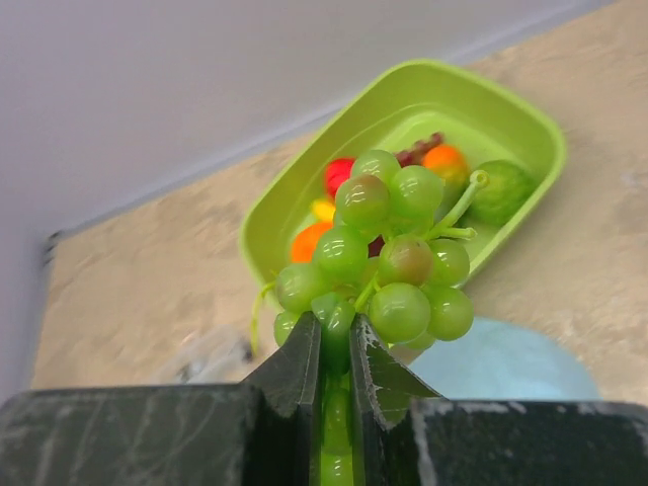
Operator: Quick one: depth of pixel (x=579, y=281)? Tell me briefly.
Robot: About 447 mm.
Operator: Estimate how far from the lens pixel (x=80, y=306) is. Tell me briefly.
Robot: 789 mm.
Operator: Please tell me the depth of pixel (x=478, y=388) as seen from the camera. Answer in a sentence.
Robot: The depth is 398 mm.
